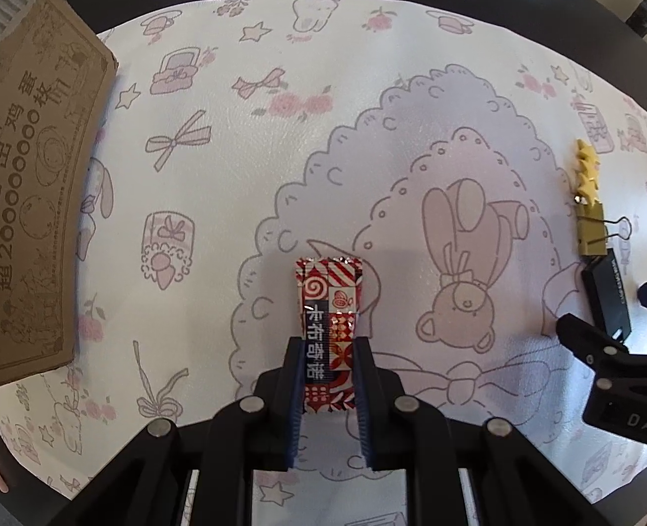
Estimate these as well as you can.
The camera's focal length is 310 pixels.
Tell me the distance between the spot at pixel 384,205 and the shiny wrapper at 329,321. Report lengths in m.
About 0.056 metres.
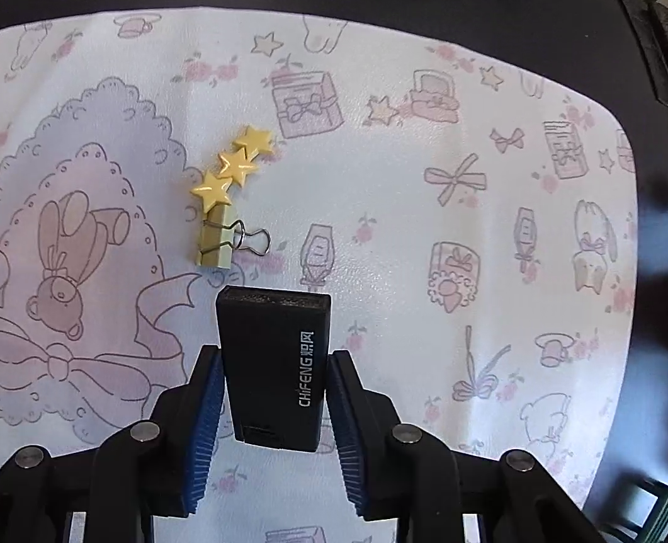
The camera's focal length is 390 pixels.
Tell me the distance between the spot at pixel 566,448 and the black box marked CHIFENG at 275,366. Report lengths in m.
About 0.234 metres.
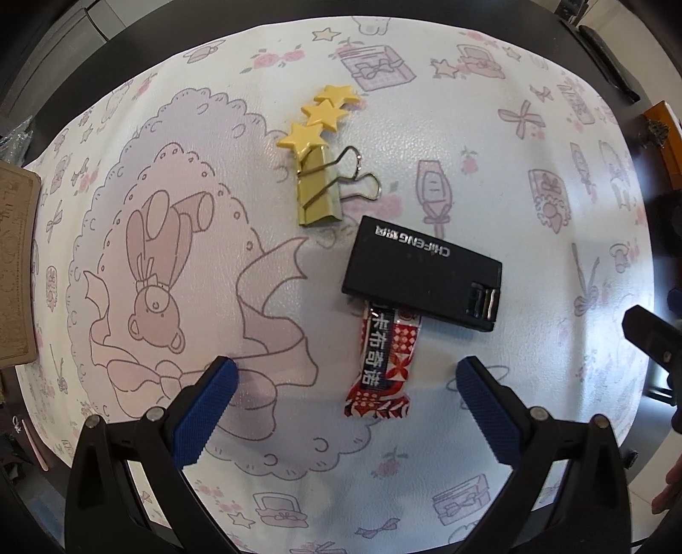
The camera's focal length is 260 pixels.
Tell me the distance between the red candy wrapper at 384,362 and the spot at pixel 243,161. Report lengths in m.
About 0.114 metres.
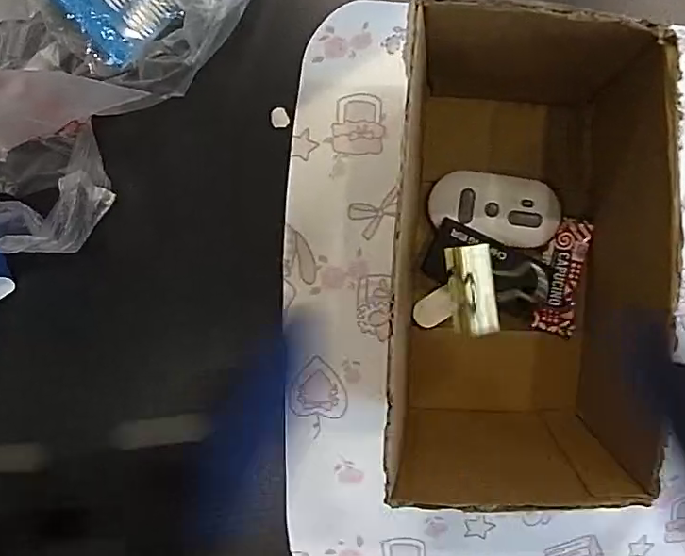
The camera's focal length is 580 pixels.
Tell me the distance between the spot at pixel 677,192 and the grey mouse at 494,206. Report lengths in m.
About 0.127 metres.
